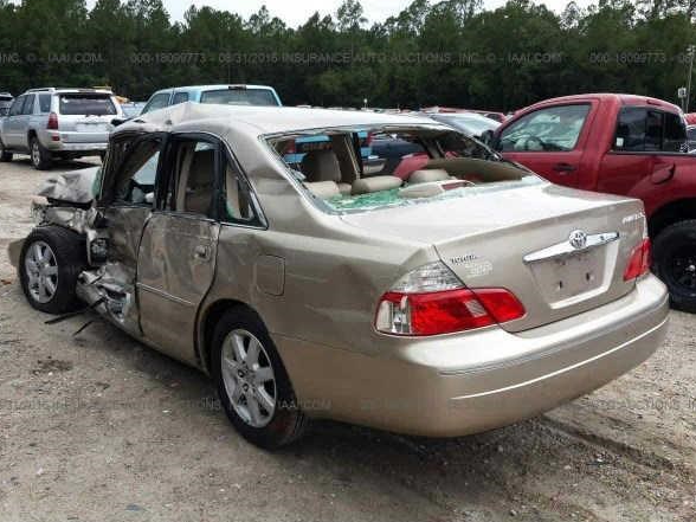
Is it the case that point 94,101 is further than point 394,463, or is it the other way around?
point 94,101

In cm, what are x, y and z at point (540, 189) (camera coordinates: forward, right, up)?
(365, 97, 36)

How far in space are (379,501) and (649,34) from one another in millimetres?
72216

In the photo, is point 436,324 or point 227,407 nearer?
point 436,324

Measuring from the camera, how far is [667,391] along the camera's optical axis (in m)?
4.20

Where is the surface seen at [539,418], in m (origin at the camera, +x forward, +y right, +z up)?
(3.80, 1.01, -0.83)

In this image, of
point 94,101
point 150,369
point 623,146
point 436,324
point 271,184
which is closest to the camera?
point 436,324

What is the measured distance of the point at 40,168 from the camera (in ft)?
53.4

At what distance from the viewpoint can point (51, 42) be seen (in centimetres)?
7447

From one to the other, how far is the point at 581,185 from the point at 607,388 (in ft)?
8.61

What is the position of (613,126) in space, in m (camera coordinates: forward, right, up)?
(6.39, 2.35, 1.19)

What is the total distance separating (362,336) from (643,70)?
67.4m

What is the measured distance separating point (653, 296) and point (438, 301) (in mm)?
1373

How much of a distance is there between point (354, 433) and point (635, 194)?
11.8ft

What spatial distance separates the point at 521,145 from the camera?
7.02 meters

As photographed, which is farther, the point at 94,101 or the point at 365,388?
the point at 94,101

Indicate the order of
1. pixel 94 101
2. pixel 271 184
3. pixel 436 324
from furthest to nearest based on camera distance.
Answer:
1. pixel 94 101
2. pixel 271 184
3. pixel 436 324

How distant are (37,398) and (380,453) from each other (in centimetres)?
203

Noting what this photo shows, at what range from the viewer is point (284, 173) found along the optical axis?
327cm

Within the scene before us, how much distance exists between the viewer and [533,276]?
288 cm

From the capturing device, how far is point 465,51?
76630 mm

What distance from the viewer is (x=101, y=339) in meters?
5.10

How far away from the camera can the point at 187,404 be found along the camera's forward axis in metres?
4.04
